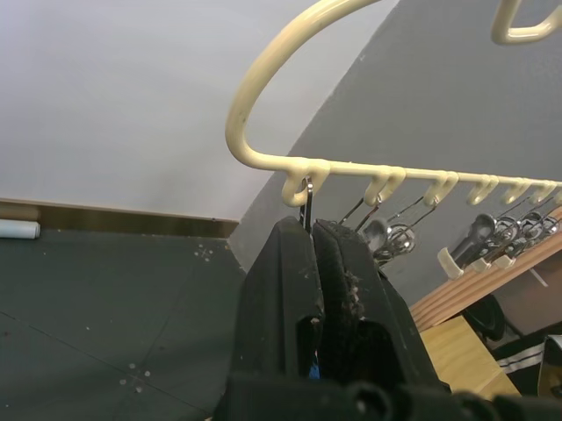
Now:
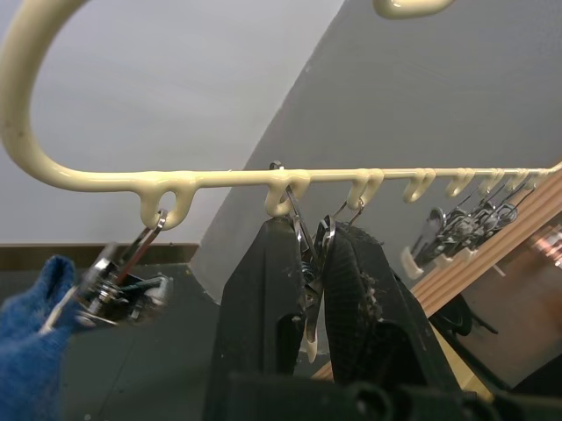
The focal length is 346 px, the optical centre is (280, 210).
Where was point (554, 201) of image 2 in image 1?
out of view
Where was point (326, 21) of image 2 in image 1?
[385, 10]
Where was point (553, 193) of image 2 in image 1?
out of view
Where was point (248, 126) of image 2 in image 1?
[297, 111]
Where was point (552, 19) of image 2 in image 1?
out of view
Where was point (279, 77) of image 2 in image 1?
[333, 64]
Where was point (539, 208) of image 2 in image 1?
out of view
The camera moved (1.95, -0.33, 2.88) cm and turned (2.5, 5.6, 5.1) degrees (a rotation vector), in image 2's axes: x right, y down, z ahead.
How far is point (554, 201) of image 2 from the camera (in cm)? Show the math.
Same point in image 1: out of view, so can't triangulate
Depth ≈ 45.5 cm
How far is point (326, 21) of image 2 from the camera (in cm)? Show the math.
Same point in image 1: (385, 10)
Lens distortion: small
Corrected for the turn = (385, 10) rotated by (-2.5, -5.6, -5.1) degrees = (330, 27)
Shift in y = 27 − 21 = 6 px, too small to triangulate
Depth ≈ 83.7 cm
